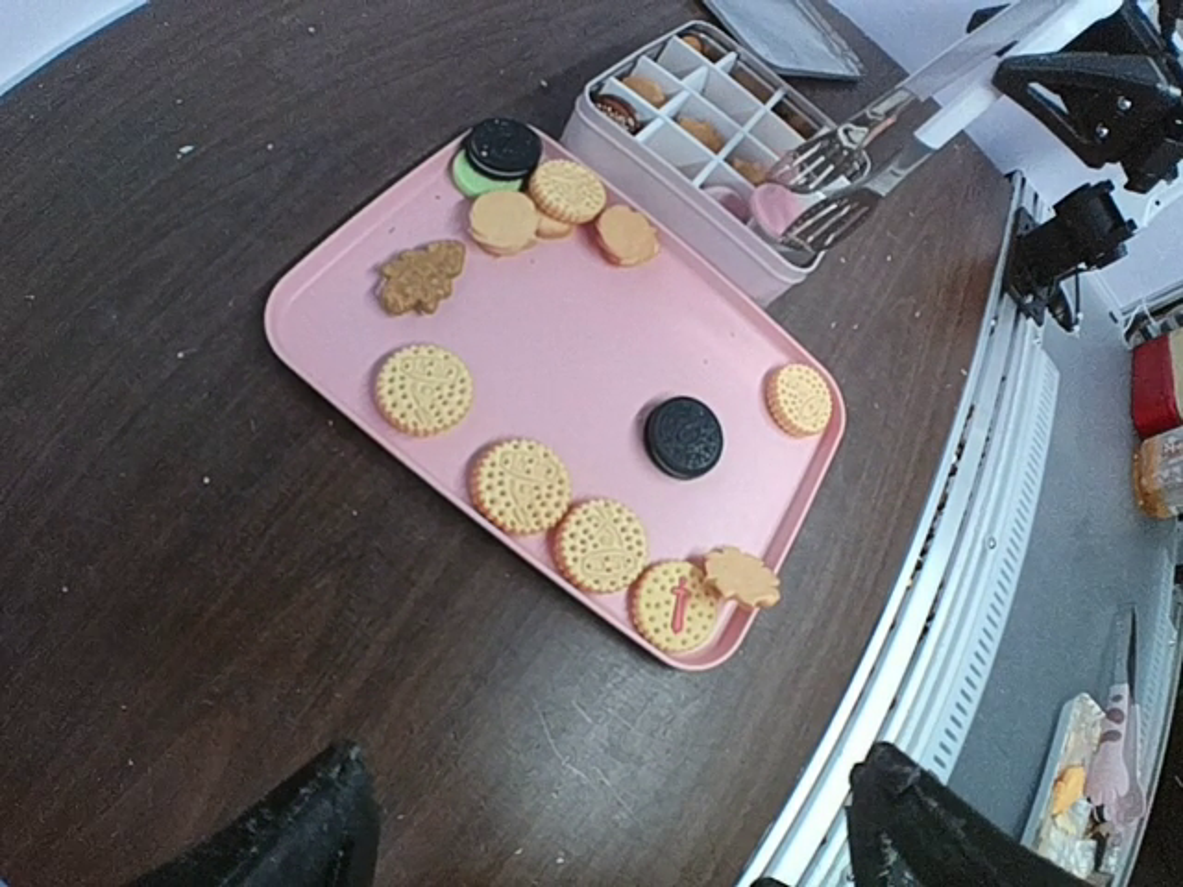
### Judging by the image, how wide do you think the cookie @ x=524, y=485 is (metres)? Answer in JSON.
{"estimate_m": 0.05}

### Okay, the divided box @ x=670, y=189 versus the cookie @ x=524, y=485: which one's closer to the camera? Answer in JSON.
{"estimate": "cookie"}

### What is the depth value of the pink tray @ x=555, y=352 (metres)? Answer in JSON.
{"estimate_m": 0.34}

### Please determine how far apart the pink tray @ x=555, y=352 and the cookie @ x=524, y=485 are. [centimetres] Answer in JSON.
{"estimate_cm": 8}

